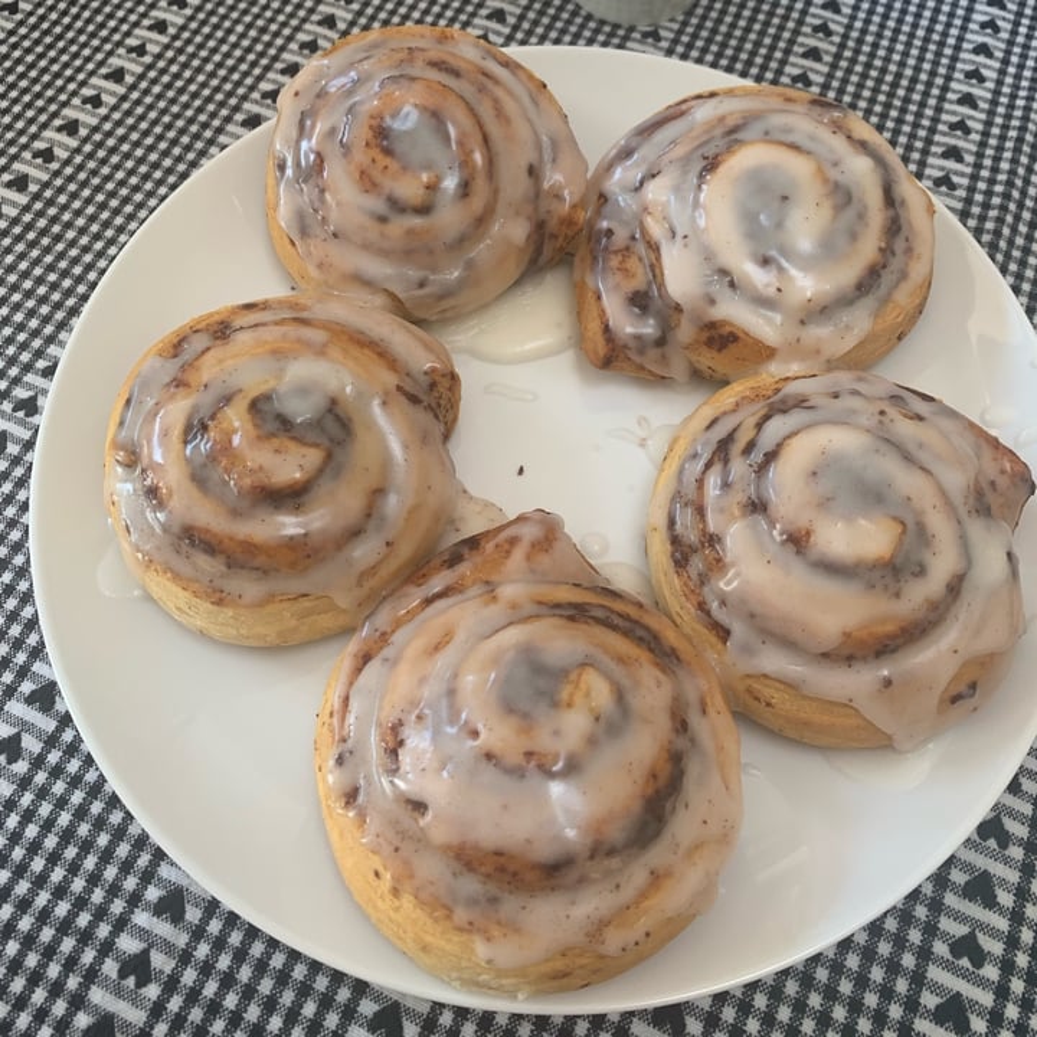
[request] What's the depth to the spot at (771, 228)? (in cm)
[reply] About 45.3 cm.
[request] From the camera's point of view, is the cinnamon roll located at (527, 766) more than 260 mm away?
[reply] Yes.
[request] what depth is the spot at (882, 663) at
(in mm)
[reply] About 414 mm.
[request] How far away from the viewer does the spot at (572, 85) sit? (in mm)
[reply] About 507 mm.
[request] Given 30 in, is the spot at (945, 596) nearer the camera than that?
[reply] Yes.
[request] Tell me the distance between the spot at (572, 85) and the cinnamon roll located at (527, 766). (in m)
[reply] About 0.222 m.
